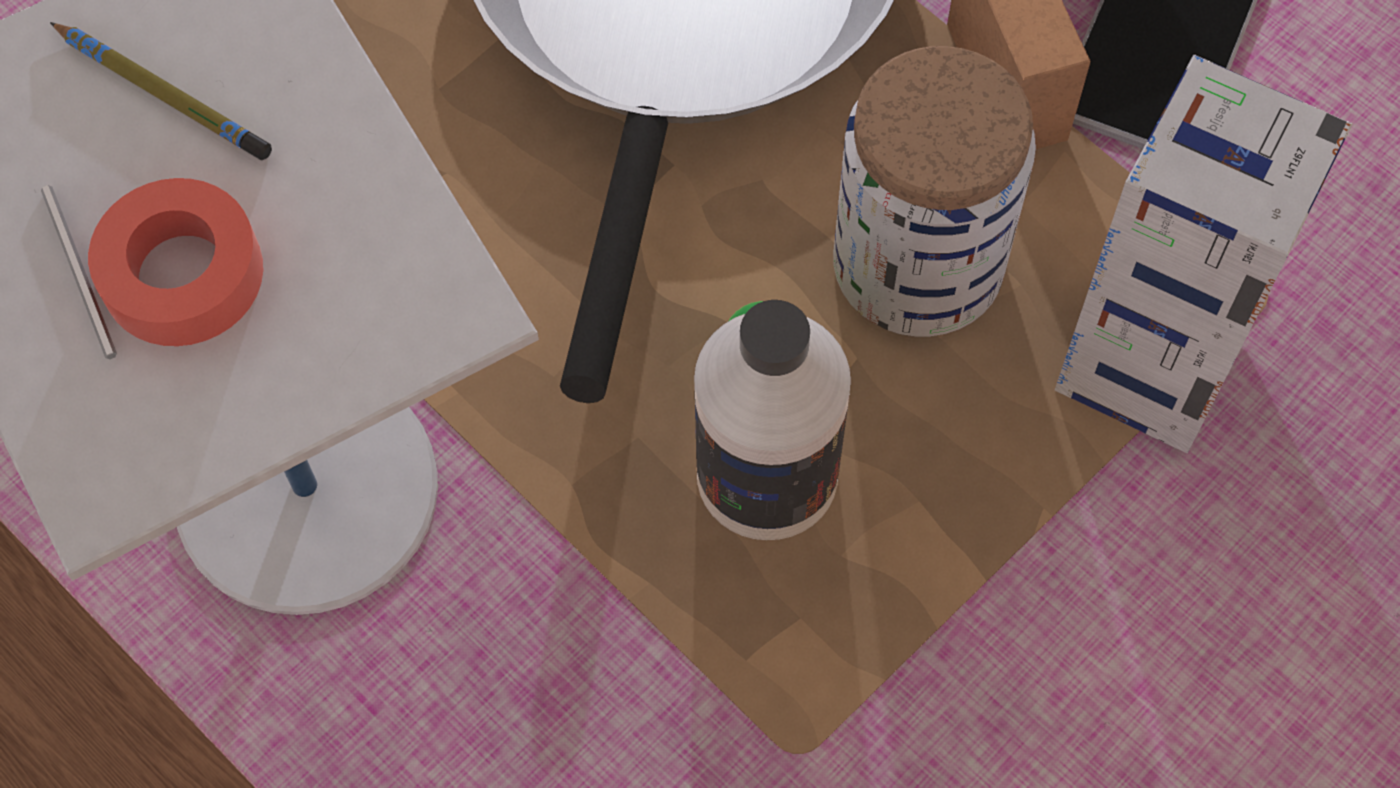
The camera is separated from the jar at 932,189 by 0.947 m.
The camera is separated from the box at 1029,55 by 1.054 m.
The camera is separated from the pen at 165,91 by 0.804 m.
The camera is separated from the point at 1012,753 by 0.985 m.
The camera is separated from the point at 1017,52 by 1.055 m.
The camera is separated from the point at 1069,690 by 0.998 m.
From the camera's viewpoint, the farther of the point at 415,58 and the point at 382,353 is the point at 415,58.
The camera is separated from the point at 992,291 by 1.057 m.
